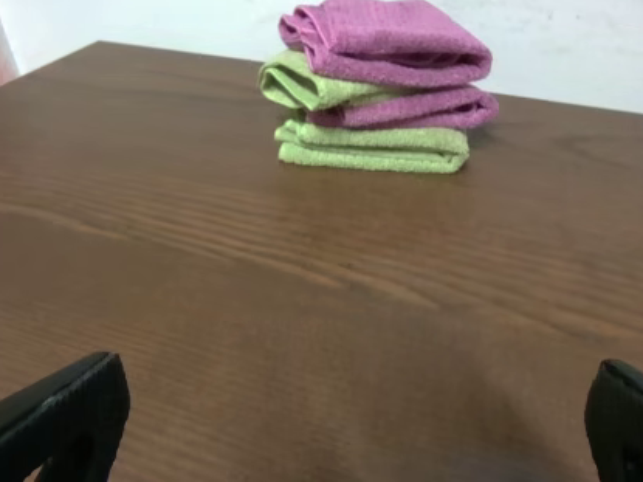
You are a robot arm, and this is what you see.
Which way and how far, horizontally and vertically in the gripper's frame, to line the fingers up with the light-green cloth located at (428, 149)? right 2.4 inches, then down 2.9 inches
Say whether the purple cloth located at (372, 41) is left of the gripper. no
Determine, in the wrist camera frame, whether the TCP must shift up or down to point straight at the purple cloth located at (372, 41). up
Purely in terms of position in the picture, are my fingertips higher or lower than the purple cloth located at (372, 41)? lower
